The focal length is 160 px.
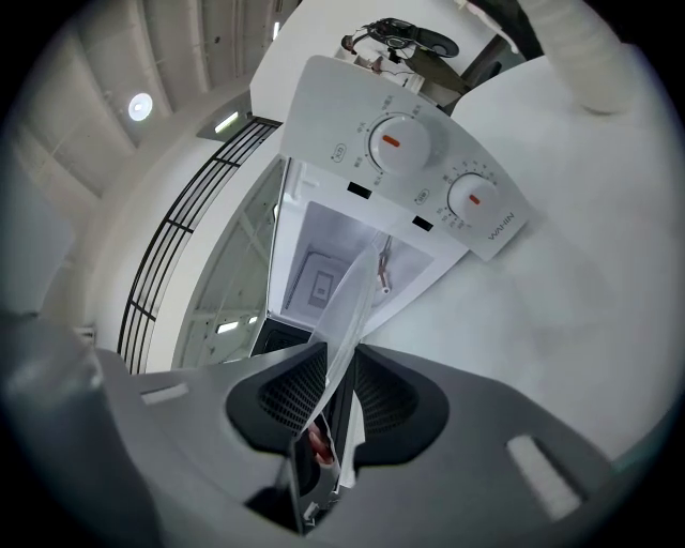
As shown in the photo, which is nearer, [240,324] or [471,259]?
[471,259]

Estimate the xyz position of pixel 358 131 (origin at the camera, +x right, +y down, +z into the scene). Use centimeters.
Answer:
(1.0, -9.3, 8.9)

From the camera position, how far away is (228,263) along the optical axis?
2.77 meters

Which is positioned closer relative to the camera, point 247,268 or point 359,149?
point 359,149

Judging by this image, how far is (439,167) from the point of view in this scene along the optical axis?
0.10 meters

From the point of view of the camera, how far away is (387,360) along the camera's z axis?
8.3cm

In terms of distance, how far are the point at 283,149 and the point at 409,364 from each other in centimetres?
16.3

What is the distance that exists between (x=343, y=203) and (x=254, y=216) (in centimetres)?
355.5

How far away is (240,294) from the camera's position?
3.67 m

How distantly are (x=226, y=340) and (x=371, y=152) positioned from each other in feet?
16.03

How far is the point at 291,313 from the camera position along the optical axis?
0.35 meters

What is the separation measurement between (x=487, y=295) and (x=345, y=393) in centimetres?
32.6

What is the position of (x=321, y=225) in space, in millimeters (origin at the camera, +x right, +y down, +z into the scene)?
(-64, -131, 464)

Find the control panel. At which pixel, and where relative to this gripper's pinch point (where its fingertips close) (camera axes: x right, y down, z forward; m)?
(413, 161), offset (0.051, -0.122, -0.019)

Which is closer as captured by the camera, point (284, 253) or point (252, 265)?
point (284, 253)

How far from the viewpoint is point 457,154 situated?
3.50 inches

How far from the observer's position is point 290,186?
0.486 feet

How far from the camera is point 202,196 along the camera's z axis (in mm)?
2165
